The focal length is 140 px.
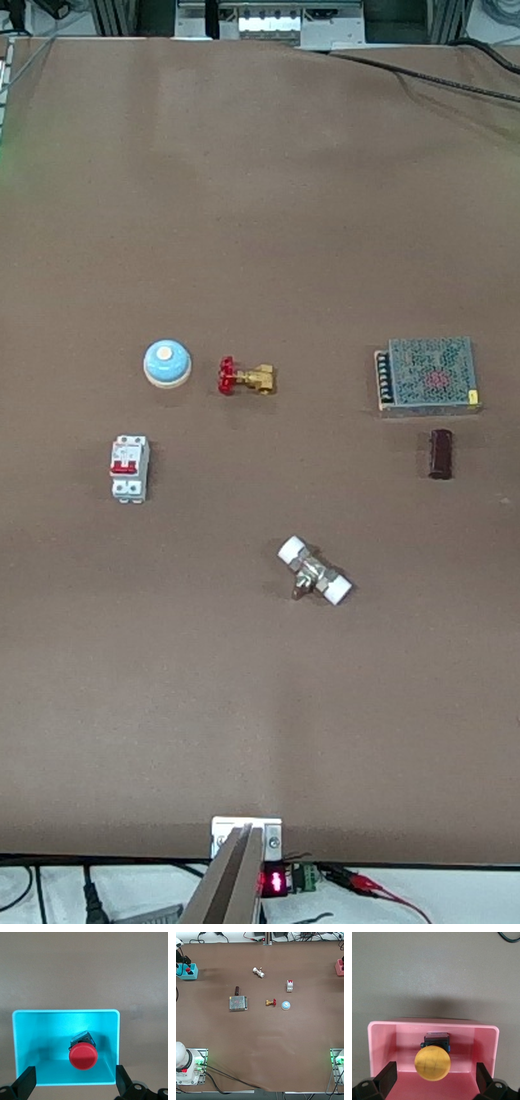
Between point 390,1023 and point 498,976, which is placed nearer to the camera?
point 390,1023

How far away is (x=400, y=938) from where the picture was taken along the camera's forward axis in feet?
0.66

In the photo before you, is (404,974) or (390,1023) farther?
(404,974)

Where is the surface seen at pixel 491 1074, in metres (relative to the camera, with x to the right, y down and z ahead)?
(0.070, 0.073, 0.164)

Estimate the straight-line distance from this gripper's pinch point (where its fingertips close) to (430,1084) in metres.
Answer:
0.07

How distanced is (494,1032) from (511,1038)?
0.09m

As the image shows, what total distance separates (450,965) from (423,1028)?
0.351ft

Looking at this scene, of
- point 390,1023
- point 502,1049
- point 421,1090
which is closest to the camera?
point 390,1023

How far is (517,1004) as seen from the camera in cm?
21.4

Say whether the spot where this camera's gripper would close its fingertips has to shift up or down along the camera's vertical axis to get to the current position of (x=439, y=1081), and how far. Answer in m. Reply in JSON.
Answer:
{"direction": "down", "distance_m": 0.044}

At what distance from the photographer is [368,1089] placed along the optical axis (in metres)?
0.10

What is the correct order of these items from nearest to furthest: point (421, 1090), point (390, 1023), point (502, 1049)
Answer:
point (390, 1023) → point (421, 1090) → point (502, 1049)

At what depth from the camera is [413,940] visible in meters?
0.20

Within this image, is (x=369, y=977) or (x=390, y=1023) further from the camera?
(x=369, y=977)

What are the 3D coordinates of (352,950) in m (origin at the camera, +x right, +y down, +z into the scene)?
(-0.121, -0.095, 0.206)

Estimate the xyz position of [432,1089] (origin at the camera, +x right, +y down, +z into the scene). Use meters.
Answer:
(-0.004, 0.109, 0.201)

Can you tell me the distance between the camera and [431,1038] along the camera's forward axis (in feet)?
0.62

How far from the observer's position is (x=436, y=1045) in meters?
0.16

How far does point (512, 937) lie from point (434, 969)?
0.431ft

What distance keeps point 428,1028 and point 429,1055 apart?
3.30 inches

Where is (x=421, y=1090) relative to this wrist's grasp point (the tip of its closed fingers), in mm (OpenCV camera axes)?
(-23, 49, 35)

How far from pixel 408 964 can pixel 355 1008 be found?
0.348 feet

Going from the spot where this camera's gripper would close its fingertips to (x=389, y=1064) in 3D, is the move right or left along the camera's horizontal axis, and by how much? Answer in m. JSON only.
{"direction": "left", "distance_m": 0.050}

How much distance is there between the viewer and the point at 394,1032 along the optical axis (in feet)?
0.70

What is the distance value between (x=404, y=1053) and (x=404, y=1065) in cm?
2.2

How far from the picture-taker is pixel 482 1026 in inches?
5.94

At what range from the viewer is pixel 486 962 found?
0.674 ft
